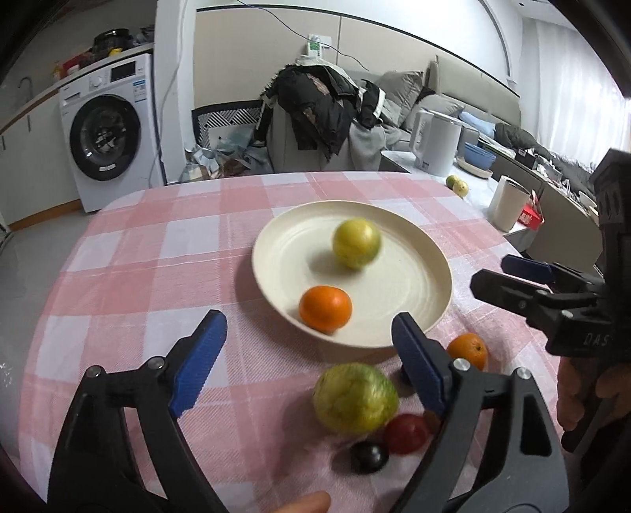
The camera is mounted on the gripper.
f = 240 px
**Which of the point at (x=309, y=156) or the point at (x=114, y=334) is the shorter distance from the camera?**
The point at (x=114, y=334)

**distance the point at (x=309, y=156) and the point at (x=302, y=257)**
929 mm

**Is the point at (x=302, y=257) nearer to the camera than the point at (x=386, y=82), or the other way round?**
The point at (x=302, y=257)

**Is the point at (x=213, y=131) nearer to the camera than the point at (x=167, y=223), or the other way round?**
The point at (x=167, y=223)

